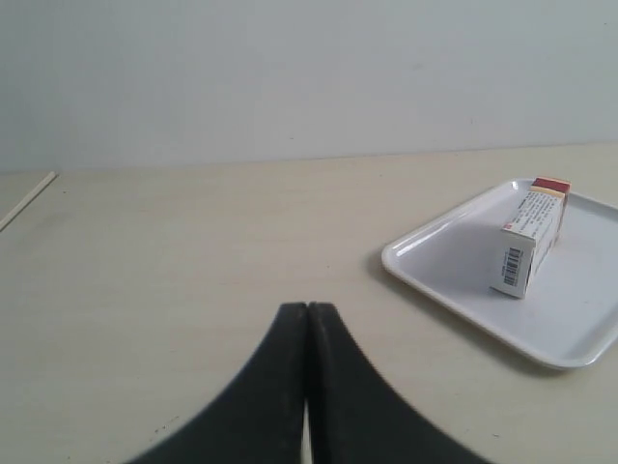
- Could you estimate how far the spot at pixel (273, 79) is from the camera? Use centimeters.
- approximately 62.5 cm
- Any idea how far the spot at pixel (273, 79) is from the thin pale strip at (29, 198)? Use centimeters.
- approximately 36.0 cm
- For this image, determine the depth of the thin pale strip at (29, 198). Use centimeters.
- approximately 63.7 cm
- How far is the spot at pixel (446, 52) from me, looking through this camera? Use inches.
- approximately 24.1 in
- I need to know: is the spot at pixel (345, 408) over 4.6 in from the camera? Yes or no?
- no
